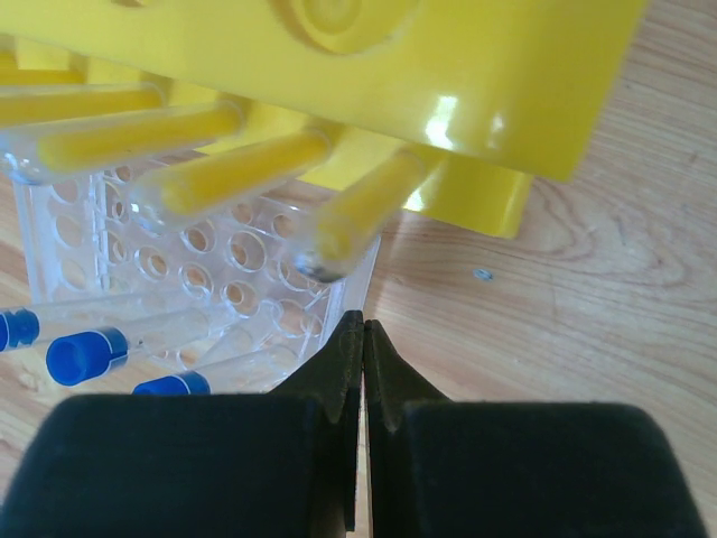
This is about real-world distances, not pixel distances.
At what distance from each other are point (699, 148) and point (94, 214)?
23.1 cm

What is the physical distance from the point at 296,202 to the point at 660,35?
0.404ft

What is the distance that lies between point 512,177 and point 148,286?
6.54 inches

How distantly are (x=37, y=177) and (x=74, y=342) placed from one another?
3.28 inches

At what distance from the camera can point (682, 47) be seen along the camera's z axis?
0.116 m

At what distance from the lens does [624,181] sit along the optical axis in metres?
0.132

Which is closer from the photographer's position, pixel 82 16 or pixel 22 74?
pixel 82 16

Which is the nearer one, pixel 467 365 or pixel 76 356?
pixel 76 356

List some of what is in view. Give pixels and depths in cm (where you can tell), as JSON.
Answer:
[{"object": "yellow holed rack", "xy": [448, 67], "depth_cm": 5.2}, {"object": "clear tube rack", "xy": [202, 258]}]

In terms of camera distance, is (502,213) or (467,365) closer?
(502,213)

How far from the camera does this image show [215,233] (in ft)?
0.600

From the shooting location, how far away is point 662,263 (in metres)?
0.138

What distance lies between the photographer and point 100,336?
15.8 centimetres

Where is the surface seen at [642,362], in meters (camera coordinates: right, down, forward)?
(0.097, 0.031, 0.152)

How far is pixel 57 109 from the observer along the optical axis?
12.3 centimetres

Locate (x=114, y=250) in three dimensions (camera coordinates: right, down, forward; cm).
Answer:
(-11.6, -1.0, 20.1)

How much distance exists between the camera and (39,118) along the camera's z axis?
0.119 m

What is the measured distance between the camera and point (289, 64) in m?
0.058
